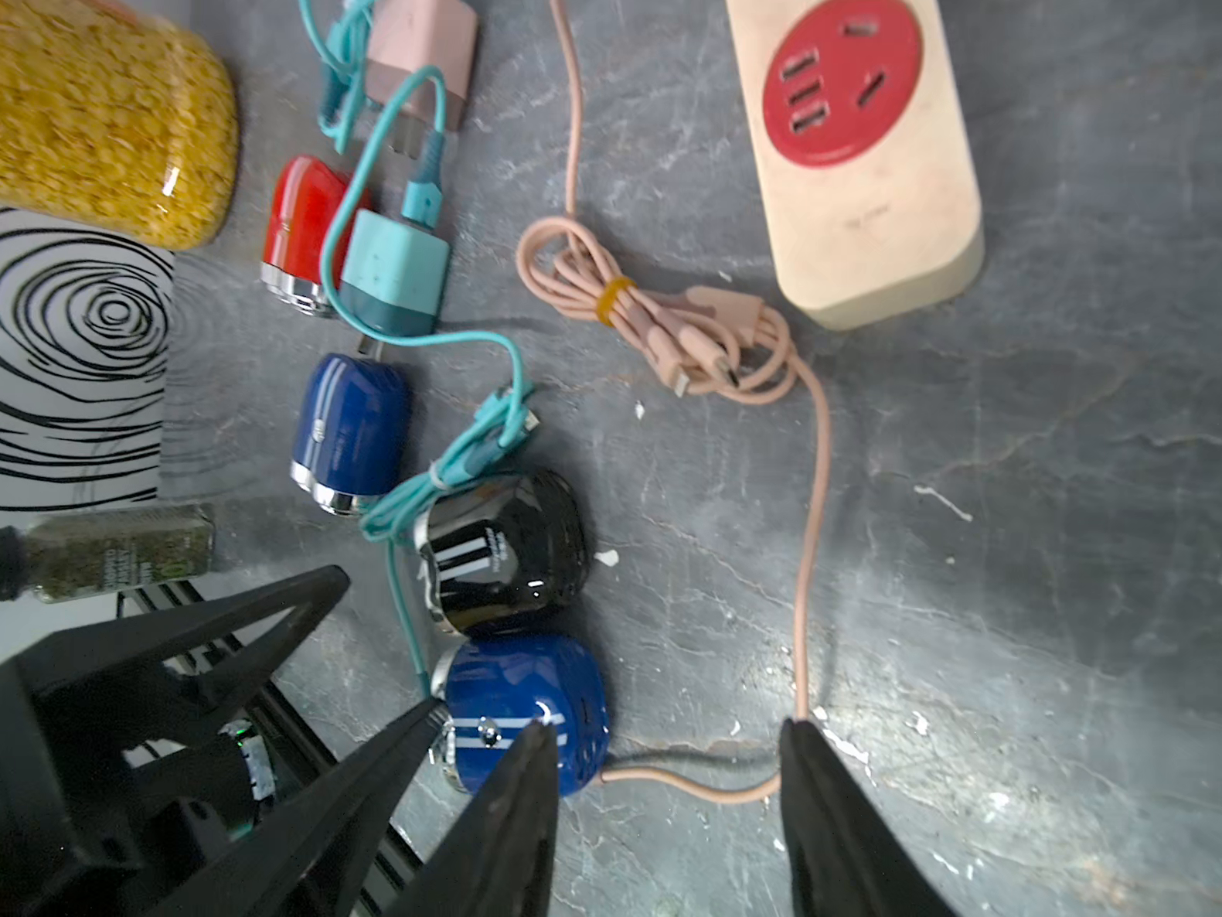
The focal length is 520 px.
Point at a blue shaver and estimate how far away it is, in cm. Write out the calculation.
Pixel: (355, 406)
Edge pixels: (298, 426), (403, 445)
Size in the image = sqrt((403 - 298)^2 + (445 - 426)^2) = 107 px
Actual size: about 4.9 cm
Distance = focal length * actual size / size in the image = 520 * 4.9 / 107 = 23.8 cm
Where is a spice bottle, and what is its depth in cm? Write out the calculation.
Pixel: (103, 551)
Edge pixels: (86, 514), (100, 593)
Size in the image = sqrt((100 - 86)^2 + (593 - 514)^2) = 80 px
Actual size: about 5.0 cm
Distance = focal length * actual size / size in the image = 520 * 5.0 / 80 = 32.5 cm
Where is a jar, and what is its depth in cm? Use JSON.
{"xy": [88, 97], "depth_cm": 29.2}
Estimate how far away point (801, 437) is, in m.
0.160
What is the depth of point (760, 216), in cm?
16.4
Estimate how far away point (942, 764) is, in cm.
14.2
